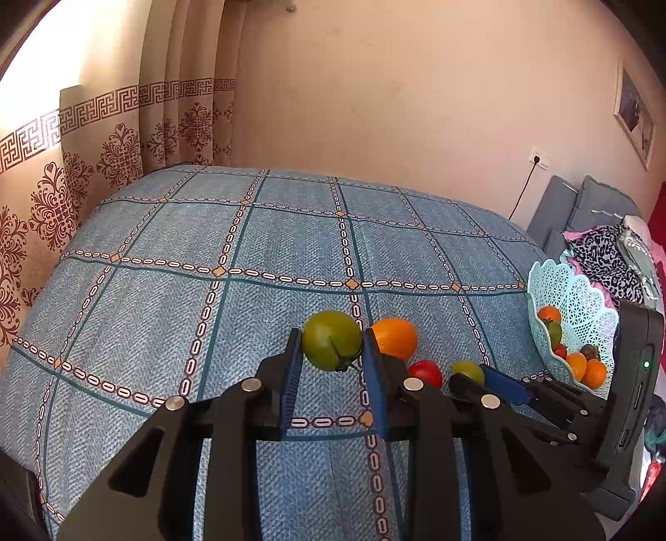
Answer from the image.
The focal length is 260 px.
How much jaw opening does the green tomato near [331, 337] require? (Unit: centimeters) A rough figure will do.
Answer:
Looks like 3 cm.
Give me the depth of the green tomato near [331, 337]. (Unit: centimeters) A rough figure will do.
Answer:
The depth is 11 cm.
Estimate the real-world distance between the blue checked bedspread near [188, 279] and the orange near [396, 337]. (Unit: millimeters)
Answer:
Best guess: 188 mm.
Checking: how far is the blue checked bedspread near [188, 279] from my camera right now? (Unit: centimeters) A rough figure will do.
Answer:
Its depth is about 21 cm.
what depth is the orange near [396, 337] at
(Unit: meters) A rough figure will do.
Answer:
Around 0.18 m.
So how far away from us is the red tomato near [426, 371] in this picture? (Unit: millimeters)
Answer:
Approximately 168 mm.
